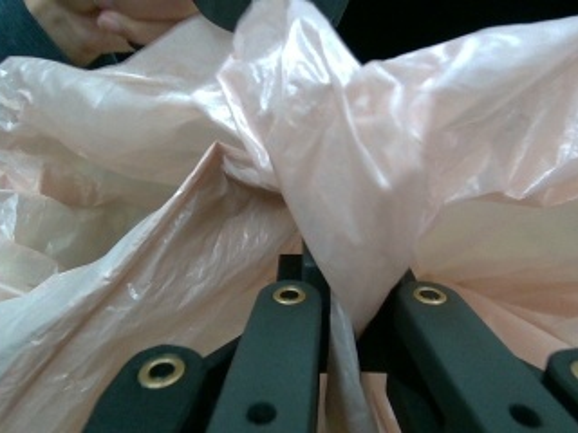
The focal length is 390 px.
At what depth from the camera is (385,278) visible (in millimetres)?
87

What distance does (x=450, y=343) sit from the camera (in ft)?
0.213

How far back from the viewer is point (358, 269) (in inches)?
3.39

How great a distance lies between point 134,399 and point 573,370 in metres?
0.063

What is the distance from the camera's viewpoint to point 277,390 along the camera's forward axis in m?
0.054

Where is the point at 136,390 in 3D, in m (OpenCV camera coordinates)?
(-0.022, 0.025, 0.055)

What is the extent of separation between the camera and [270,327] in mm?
69

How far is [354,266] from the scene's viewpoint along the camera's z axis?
8.6cm

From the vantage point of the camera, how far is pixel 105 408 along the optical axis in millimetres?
52

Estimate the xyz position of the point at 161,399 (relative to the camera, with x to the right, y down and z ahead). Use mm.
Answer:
(-18, 25, 54)

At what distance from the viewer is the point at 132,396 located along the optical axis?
0.179 ft
